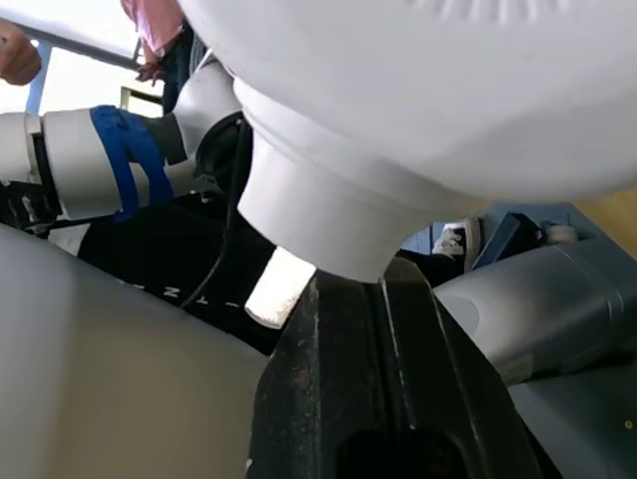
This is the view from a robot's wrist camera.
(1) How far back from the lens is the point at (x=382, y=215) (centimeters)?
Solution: 6.6 centimeters.
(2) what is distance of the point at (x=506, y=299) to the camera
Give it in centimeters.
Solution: 42.0 centimeters.
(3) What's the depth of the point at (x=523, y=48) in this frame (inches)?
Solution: 2.1 inches.
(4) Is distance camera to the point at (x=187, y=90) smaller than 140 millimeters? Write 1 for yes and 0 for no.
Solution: 0
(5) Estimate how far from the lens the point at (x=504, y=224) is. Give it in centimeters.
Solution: 103.2 centimeters.
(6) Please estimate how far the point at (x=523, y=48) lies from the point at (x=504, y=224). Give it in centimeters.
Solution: 104.0 centimeters.
